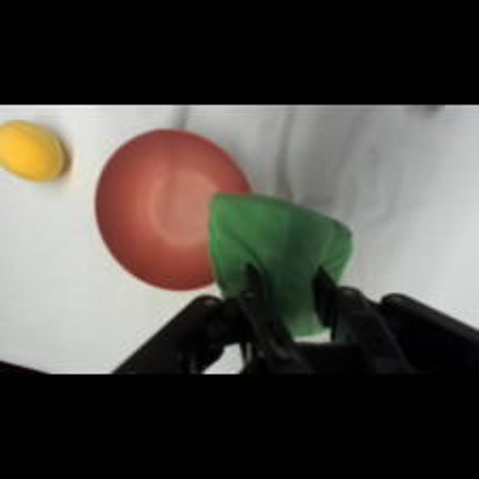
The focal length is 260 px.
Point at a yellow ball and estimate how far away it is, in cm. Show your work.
Pixel: (31, 150)
Endpoints: (33, 122), (33, 180)
Span in the image = 180 - 122 = 58 px
True span: about 6.4 cm
Distance = focal length * true span / span in the image = 260 * 6.4 / 58 = 28.7 cm
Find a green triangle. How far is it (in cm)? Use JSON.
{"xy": [281, 259], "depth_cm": 14.6}
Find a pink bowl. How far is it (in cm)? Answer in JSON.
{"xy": [161, 208], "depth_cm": 33.5}
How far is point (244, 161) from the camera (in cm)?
31.6
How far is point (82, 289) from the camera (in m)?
0.380
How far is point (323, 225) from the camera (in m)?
0.152
